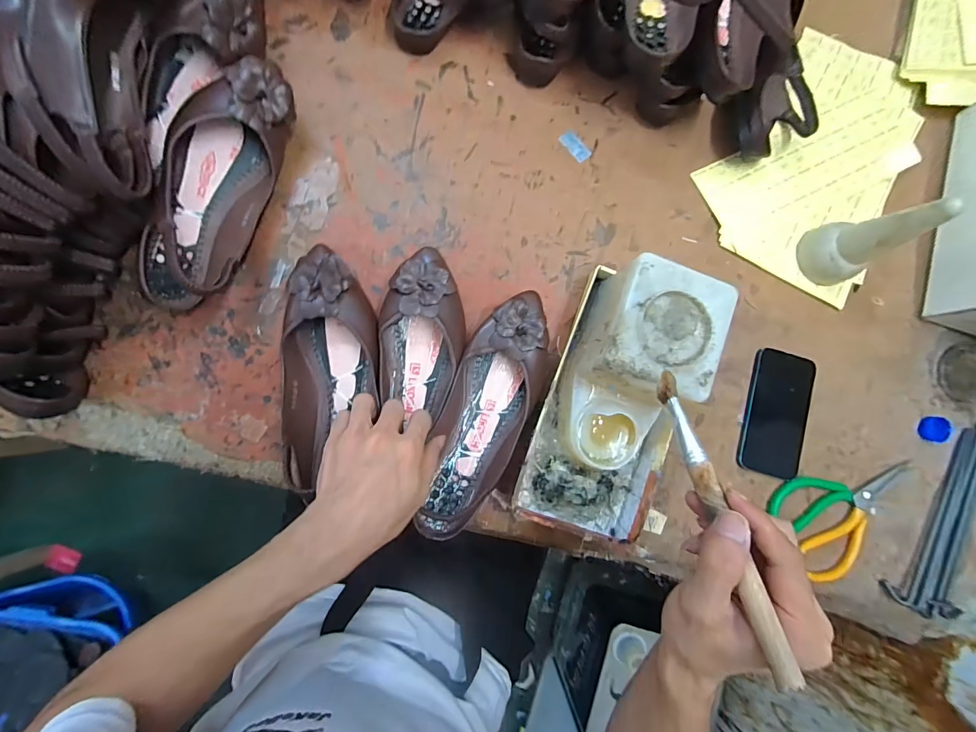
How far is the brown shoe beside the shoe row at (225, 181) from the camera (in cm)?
42.6
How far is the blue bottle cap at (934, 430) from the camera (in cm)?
50.0
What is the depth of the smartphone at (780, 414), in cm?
48.5
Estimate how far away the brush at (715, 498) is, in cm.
26.3
